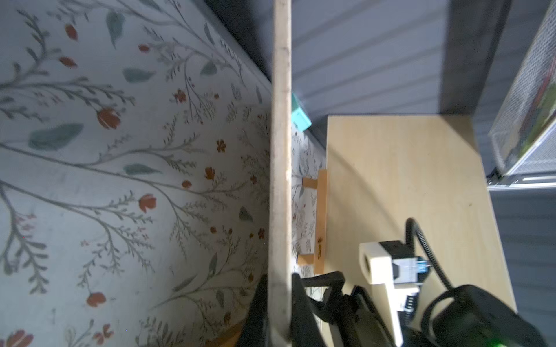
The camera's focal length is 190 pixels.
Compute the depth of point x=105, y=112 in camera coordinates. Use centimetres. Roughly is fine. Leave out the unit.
16
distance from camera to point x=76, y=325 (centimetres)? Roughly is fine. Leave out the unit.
14
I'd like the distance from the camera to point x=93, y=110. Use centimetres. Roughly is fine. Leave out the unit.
16
